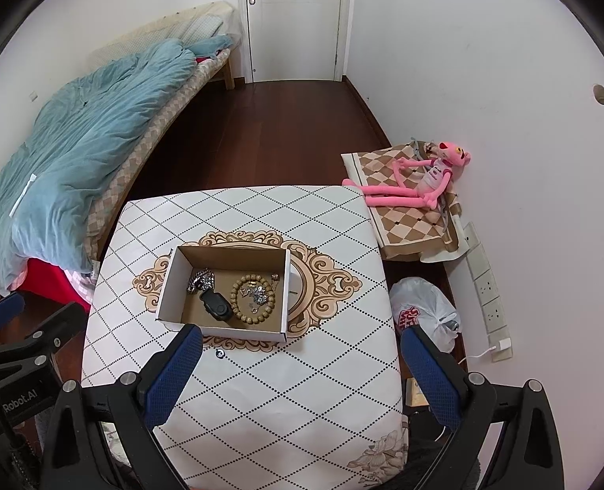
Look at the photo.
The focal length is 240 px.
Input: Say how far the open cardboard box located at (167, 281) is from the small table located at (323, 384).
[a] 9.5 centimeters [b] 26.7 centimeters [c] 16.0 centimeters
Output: [b]
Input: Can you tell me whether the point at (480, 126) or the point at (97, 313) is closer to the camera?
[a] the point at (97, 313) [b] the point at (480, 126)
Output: [a]
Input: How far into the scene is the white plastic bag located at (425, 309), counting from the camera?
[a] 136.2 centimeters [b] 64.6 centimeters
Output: [b]
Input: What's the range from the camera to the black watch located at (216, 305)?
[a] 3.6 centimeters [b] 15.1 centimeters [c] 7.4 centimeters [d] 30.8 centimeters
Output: [d]
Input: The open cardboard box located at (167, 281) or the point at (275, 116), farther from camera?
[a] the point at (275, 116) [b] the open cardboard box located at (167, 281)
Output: [a]
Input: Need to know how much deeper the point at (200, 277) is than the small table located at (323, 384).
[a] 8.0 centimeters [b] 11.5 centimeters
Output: [a]
